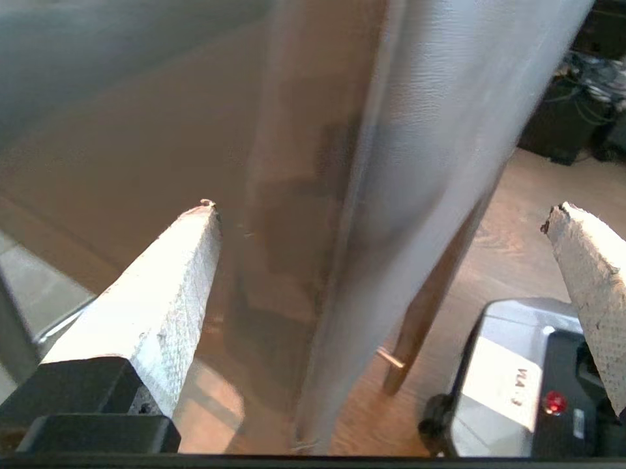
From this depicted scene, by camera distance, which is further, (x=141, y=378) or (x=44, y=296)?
(x=44, y=296)

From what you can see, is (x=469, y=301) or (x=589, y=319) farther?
(x=469, y=301)

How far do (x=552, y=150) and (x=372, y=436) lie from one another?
3.714ft

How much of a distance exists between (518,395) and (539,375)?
50 millimetres

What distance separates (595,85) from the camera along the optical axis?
118.8 centimetres

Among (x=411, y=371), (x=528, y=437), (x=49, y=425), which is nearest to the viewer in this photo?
(x=49, y=425)

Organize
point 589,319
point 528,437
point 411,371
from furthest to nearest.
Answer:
1. point 411,371
2. point 528,437
3. point 589,319

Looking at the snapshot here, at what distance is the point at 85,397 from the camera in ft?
0.248

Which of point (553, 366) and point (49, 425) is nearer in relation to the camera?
point (49, 425)

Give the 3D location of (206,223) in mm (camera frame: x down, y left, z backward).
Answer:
(-3, 30, -125)

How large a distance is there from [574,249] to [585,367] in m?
0.556

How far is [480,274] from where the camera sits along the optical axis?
1.005 metres

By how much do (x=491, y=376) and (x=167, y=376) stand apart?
50.9 centimetres

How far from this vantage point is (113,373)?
80mm

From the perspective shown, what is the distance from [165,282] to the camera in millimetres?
102

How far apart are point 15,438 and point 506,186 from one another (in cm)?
136.4

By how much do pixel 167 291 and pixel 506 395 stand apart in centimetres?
51.4

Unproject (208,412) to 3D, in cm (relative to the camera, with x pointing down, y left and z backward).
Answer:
(29.8, 17.2, -71.0)

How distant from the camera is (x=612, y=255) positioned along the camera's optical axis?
0.321 ft

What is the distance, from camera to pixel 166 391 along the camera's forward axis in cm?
9.5

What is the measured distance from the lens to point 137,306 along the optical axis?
9.5 centimetres

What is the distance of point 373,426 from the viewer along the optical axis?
0.722 meters

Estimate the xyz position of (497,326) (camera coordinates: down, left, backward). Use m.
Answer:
(0.129, -0.259, -0.564)
